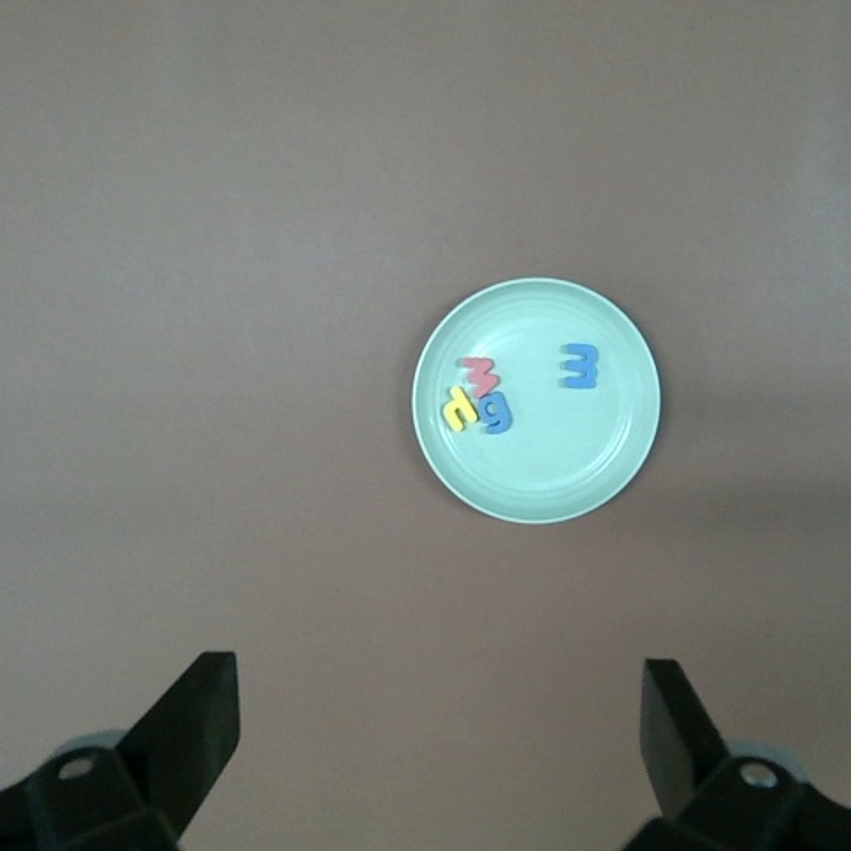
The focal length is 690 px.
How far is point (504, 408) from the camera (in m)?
0.576
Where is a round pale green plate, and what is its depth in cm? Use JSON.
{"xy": [575, 444], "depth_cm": 58.0}
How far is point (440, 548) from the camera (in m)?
0.604
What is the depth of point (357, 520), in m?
0.603
